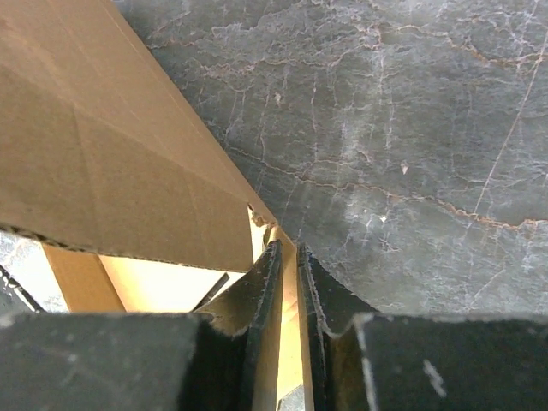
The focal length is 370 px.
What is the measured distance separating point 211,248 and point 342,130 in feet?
0.27

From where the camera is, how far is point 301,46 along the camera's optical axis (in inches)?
7.08

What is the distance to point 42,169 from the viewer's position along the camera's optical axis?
0.291ft

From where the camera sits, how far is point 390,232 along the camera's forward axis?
0.16 m

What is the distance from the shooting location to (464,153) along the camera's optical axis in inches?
5.73

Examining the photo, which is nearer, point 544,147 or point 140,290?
point 544,147

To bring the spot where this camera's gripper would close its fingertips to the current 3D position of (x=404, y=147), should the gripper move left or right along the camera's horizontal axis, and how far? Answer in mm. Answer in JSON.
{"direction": "right", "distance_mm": 50}

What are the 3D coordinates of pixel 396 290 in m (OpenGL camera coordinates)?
(0.055, -0.038, -0.162)

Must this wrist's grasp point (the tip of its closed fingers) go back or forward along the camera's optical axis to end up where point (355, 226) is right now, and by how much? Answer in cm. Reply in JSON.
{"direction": "forward", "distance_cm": 2.1}

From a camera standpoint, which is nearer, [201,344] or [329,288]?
[201,344]

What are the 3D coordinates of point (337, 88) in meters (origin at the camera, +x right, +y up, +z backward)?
(0.030, 0.055, -0.171)

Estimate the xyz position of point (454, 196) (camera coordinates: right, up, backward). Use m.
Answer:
(0.074, 0.004, -0.148)

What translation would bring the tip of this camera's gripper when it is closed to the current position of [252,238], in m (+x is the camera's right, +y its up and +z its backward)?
(-0.016, 0.002, -0.024)

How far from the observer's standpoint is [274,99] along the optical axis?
0.19m

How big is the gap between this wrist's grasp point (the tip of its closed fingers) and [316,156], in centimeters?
5.3

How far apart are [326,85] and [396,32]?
0.04m

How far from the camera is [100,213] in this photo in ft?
0.33

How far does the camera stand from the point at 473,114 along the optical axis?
143 millimetres

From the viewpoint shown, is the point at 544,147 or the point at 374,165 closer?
the point at 544,147

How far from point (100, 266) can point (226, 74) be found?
15.6 centimetres

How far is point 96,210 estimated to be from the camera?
9.8 cm

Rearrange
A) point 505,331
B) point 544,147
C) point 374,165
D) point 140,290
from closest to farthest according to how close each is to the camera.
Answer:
point 505,331
point 544,147
point 374,165
point 140,290

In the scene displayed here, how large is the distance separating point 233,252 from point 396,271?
0.238 feet

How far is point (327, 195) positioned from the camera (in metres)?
0.18

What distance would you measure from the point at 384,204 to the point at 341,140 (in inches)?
1.41

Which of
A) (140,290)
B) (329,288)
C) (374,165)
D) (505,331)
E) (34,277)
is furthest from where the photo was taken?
(34,277)

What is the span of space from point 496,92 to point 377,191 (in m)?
0.06
